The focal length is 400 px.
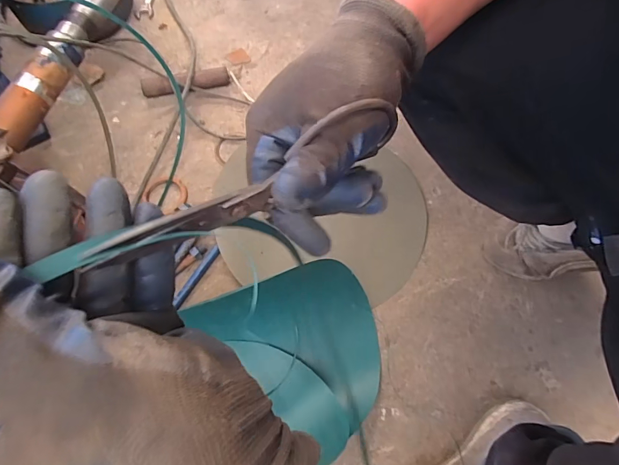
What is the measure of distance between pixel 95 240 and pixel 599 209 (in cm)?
42.1

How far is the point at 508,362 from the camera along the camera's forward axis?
0.643 m

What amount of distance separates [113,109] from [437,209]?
67.8cm

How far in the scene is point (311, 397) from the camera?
0.580m

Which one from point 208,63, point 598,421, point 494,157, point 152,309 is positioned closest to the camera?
point 152,309

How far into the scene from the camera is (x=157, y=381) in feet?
0.448

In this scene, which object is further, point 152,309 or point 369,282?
point 369,282

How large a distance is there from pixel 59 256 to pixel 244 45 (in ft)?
2.708

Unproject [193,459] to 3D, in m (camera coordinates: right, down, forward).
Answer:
(-0.039, 0.075, 0.134)

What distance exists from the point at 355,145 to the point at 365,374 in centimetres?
47.9

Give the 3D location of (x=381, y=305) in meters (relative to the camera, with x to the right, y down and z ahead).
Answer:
(0.119, 0.119, 0.670)

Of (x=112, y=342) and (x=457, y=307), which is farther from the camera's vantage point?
(x=457, y=307)

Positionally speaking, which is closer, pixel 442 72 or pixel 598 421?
pixel 442 72

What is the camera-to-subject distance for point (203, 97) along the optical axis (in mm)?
806

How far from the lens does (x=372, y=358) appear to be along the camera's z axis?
630 millimetres

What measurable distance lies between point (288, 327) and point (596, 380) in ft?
1.562

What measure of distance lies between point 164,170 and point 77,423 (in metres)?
0.681

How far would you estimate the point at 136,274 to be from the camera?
0.633ft

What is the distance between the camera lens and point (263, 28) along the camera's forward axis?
88.9 cm

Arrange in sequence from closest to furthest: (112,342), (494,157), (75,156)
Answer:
(112,342) → (494,157) → (75,156)

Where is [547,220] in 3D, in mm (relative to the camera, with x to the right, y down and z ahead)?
(314, -18, 531)

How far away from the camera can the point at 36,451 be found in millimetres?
124

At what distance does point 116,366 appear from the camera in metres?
0.133
